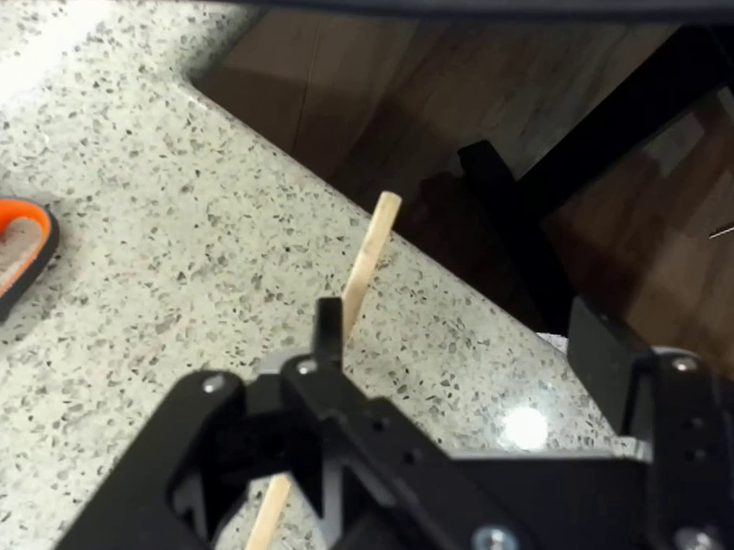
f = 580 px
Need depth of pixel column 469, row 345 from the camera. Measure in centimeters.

27.0 cm

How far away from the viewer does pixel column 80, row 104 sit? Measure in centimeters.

26.2 cm

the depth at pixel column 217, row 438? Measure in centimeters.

10.1 cm

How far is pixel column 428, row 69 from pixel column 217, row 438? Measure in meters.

1.377 m

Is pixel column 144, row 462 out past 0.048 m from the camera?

yes

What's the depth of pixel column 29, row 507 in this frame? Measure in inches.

8.4 in

